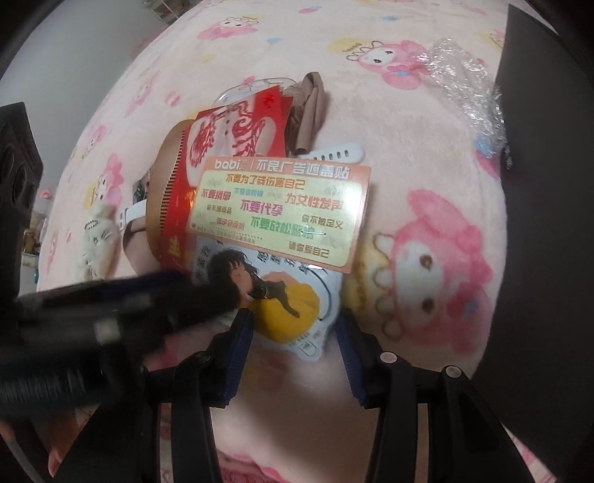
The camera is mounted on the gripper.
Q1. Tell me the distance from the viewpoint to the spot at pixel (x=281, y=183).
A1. Estimated at 10.8 centimetres.

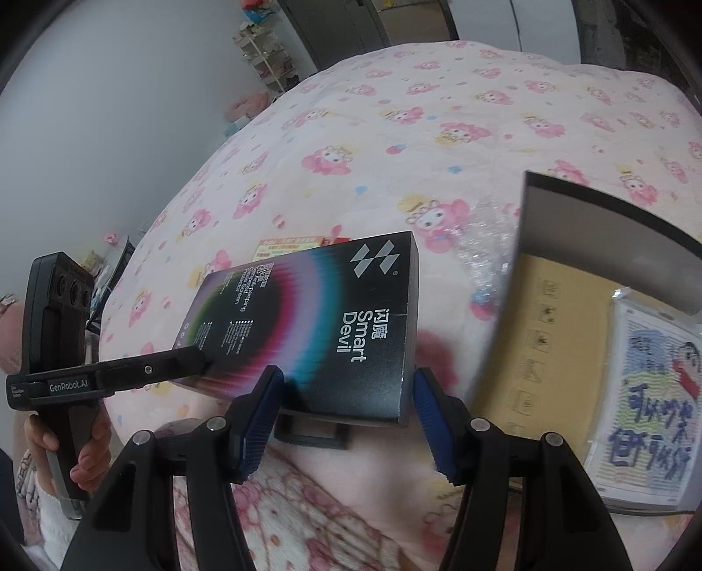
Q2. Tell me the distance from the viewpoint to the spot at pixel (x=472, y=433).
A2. Estimated at 6.7 centimetres.

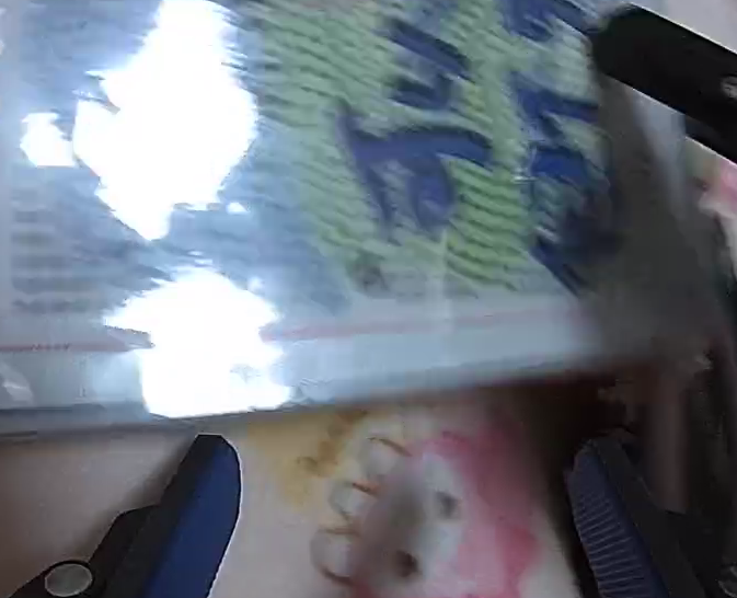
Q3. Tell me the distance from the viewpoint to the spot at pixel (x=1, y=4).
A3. Estimated at 8.7 centimetres.

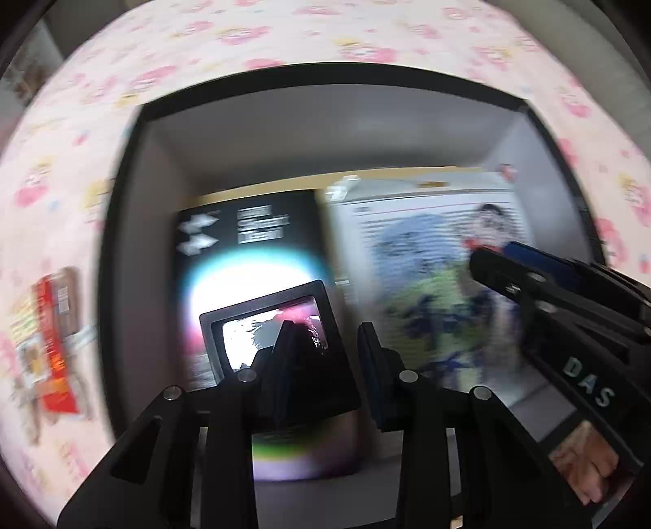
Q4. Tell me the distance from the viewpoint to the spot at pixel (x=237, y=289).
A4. Estimated at 13.5 centimetres.

